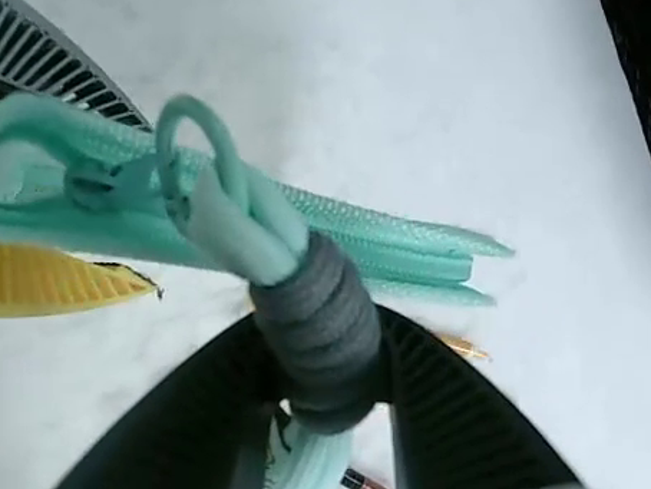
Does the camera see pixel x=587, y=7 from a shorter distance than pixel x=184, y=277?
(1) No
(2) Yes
1

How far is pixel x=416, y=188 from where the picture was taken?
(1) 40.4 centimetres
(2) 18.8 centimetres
1

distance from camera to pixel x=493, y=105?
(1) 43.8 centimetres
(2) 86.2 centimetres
1

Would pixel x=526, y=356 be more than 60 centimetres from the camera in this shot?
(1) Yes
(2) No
2

